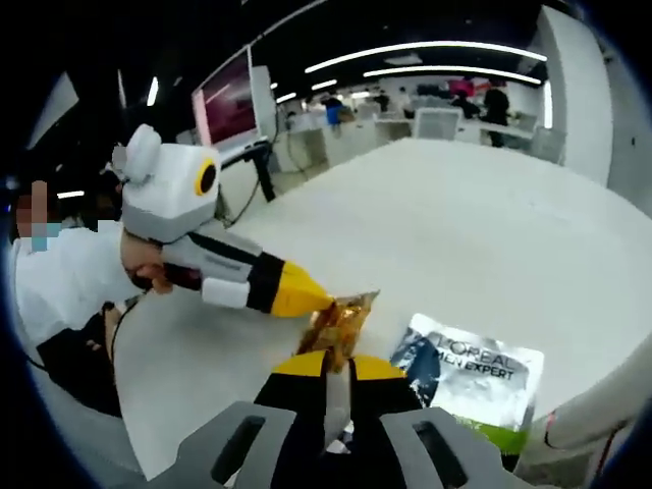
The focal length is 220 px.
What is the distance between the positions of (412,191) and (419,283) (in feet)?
0.72

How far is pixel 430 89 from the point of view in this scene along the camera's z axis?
2535mm

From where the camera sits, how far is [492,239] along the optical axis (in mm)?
214

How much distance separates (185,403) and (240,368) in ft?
0.23

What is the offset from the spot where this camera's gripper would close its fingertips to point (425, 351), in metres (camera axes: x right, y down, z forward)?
(0.049, 0.013, 0.005)

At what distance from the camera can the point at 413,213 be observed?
289 millimetres

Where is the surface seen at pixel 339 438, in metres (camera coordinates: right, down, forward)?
(0.000, 0.111, 0.095)

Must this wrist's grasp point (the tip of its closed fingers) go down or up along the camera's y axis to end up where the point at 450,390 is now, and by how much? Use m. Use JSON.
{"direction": "down", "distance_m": 0.031}

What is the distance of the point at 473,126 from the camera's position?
148.3 centimetres

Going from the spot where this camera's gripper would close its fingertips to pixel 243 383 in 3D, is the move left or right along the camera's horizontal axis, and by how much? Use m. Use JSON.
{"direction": "left", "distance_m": 0.086}

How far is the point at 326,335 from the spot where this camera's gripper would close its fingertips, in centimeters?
2.0

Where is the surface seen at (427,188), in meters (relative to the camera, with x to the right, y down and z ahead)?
(0.156, -0.116, 0.351)

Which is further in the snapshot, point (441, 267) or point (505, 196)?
point (505, 196)

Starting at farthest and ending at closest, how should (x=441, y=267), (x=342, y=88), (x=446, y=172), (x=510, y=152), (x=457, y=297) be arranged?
1. (x=342, y=88)
2. (x=510, y=152)
3. (x=446, y=172)
4. (x=441, y=267)
5. (x=457, y=297)

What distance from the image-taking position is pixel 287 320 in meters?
0.18

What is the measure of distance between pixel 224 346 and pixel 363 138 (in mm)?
2466

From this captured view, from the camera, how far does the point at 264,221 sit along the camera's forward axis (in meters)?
0.36

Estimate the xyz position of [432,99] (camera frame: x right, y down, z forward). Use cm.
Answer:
(150.8, -251.9, 260.6)

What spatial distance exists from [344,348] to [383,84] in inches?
160.69

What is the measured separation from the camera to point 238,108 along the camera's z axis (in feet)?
1.24

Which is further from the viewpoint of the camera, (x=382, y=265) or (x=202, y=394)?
(x=382, y=265)

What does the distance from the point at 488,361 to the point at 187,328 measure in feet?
0.93

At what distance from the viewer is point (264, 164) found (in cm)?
58.8

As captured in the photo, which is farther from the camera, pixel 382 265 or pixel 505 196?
pixel 505 196

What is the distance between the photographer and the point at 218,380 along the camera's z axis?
13.6 centimetres

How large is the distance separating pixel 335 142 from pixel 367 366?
269.5 cm

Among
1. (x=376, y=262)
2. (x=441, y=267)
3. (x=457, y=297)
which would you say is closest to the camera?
(x=457, y=297)
